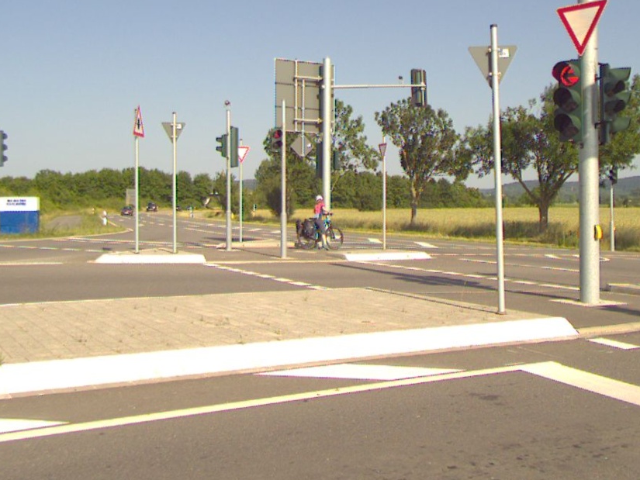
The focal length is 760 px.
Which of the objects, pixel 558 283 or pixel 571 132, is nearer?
pixel 571 132

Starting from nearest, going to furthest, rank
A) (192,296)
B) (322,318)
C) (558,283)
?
(322,318)
(192,296)
(558,283)

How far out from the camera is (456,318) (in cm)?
816

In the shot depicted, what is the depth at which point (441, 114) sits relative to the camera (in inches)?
2270

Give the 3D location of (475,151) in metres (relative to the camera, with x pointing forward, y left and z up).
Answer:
(50.53, -10.32, 5.64)

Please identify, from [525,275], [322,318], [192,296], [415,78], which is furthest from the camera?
[415,78]

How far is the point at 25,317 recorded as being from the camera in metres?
7.64

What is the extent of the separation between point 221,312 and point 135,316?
897 millimetres

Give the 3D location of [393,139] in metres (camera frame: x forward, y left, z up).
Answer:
(57.45, -5.57, 7.26)

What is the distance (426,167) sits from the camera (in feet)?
190

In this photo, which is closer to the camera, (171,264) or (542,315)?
(542,315)

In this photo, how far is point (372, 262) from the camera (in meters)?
17.3

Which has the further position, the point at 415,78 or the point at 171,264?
the point at 415,78

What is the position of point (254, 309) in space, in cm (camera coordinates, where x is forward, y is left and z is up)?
(846, 73, -72)

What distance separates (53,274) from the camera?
12950 millimetres

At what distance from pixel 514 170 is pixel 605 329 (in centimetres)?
4194

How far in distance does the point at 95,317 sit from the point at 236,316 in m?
1.43

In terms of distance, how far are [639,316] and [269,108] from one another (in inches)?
665

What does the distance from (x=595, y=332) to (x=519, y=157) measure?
45.5 metres

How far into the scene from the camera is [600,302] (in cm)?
1043

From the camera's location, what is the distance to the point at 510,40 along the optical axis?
350 inches

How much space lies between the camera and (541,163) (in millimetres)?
46674

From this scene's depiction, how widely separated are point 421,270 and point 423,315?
740cm
